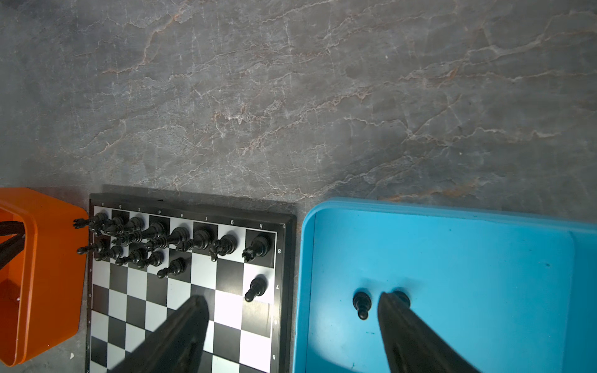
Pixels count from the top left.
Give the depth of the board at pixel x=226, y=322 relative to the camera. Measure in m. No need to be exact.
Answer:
Approximately 0.21 metres.
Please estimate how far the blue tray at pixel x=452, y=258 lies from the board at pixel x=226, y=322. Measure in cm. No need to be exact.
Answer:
Approximately 21 centimetres.
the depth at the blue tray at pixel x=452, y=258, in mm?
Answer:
Approximately 165 millimetres.
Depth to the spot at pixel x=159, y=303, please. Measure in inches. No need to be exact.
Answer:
Approximately 9 inches.
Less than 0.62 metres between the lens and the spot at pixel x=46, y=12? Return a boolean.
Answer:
True
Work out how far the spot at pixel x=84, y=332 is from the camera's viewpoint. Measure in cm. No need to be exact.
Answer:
Approximately 30 centimetres.
